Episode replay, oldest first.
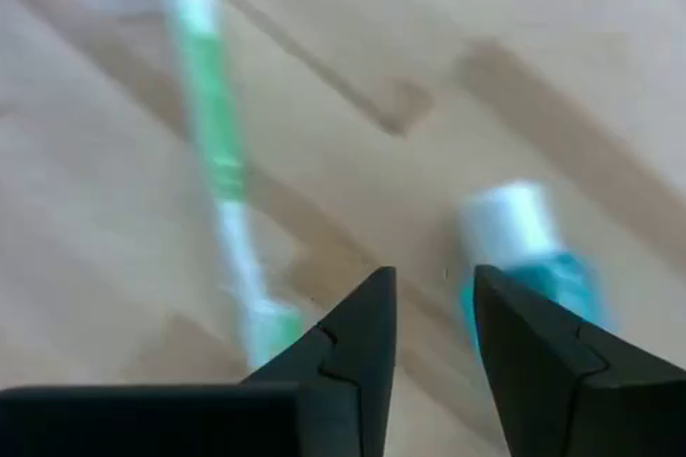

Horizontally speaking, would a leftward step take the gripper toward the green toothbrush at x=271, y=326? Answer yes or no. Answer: Yes
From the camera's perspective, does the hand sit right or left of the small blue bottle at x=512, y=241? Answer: Left
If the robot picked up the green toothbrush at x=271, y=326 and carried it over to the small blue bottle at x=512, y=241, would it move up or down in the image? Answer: Up
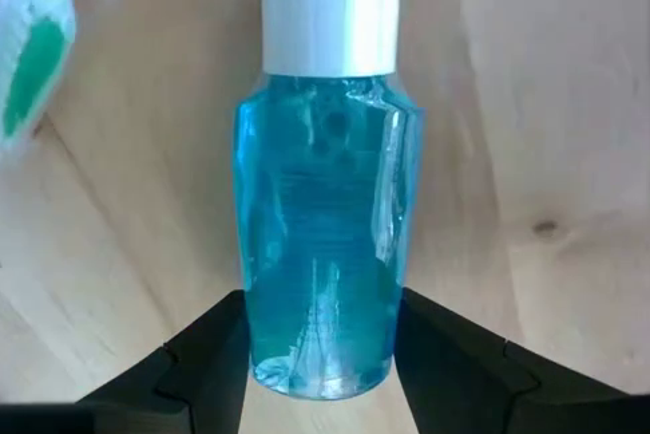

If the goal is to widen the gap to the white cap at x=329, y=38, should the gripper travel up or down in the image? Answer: Down
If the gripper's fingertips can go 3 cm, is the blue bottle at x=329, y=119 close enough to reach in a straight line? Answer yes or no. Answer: No
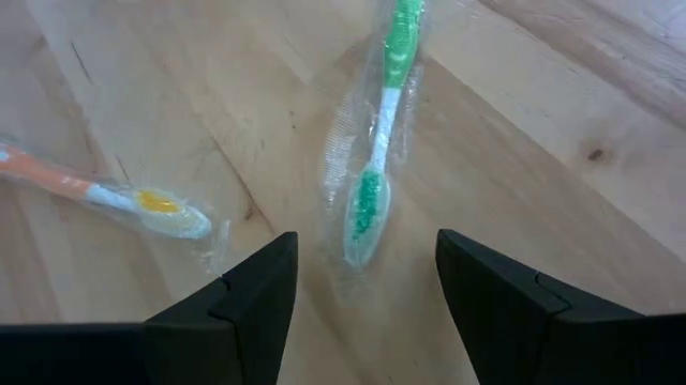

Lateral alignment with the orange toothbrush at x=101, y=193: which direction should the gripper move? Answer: Left
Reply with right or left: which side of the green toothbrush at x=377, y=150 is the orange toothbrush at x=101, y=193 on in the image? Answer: Left
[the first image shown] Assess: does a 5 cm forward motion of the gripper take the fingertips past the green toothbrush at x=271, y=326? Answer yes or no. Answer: Yes
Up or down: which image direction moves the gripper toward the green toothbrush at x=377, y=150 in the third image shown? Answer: Up
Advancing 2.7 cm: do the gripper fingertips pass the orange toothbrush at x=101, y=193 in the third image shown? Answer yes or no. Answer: No
